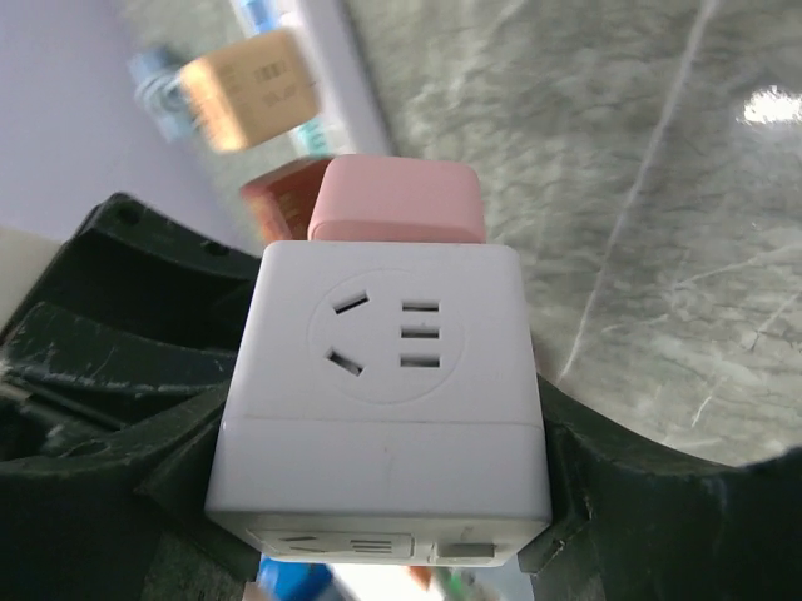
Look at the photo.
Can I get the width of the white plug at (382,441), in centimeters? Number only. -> 5.7
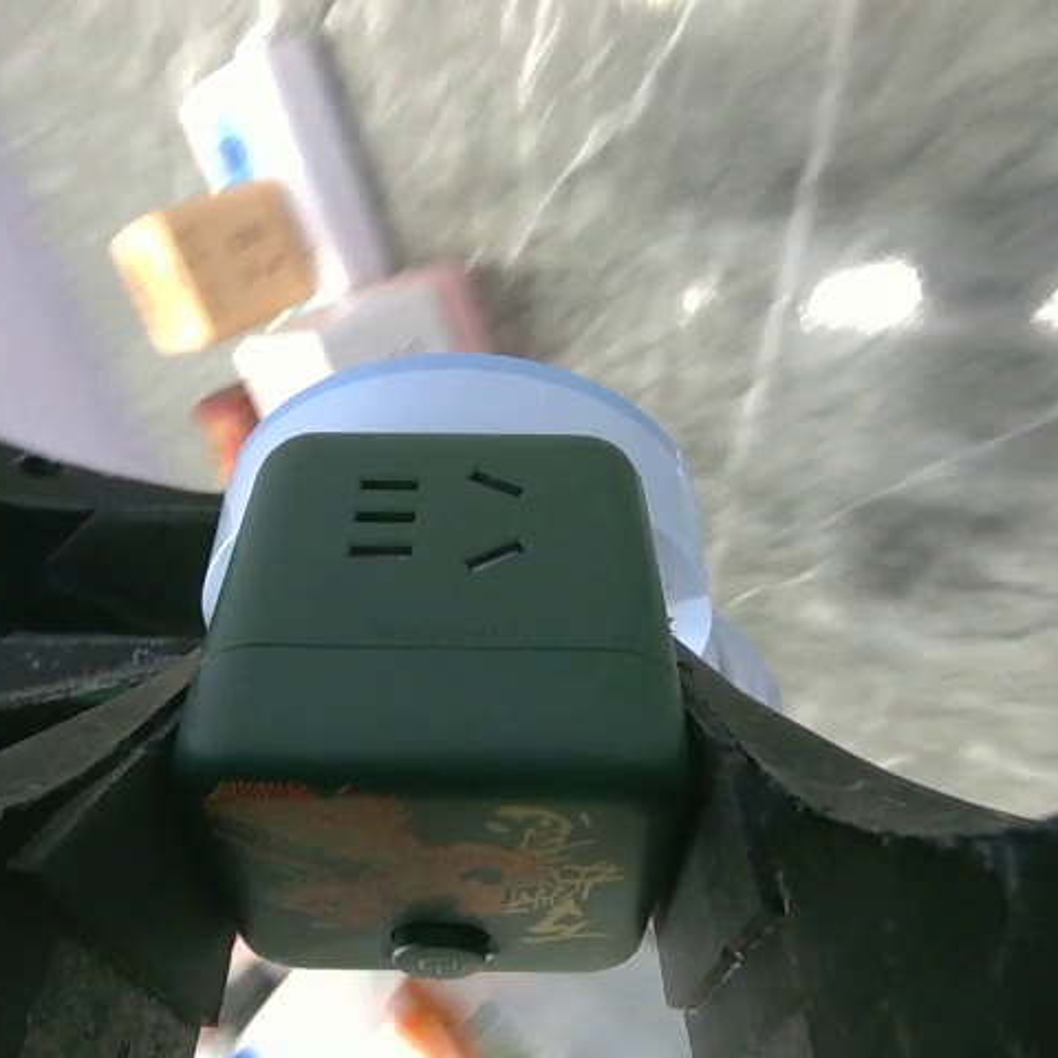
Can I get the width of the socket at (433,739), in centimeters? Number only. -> 5.3
